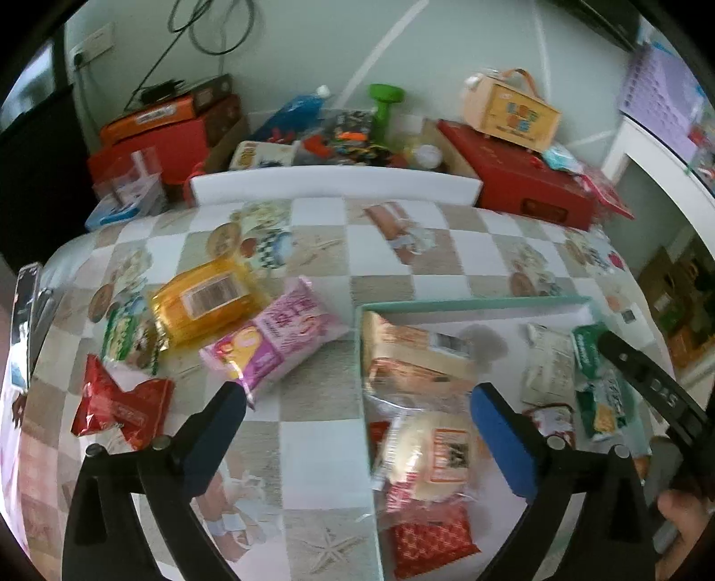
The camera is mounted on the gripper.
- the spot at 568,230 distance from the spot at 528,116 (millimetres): 279
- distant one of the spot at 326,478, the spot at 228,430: spot at 326,478
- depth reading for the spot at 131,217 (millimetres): 305
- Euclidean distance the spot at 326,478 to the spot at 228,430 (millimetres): 108
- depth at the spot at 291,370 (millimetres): 204
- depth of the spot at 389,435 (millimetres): 147
